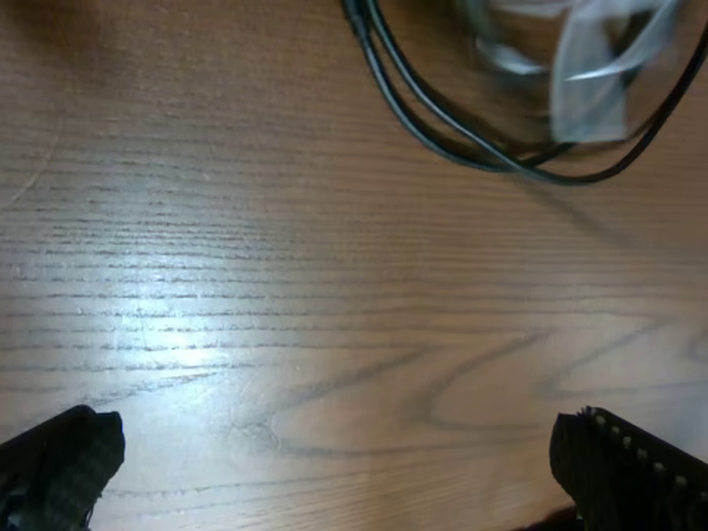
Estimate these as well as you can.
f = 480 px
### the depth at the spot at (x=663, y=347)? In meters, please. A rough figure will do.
0.35m

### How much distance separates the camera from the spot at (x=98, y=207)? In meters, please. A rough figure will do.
0.16m

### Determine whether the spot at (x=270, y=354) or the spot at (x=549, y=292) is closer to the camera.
The spot at (x=270, y=354)

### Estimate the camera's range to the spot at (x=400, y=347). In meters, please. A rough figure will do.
0.25m

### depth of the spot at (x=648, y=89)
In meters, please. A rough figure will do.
0.23m

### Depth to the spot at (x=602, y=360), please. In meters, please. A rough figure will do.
0.33m

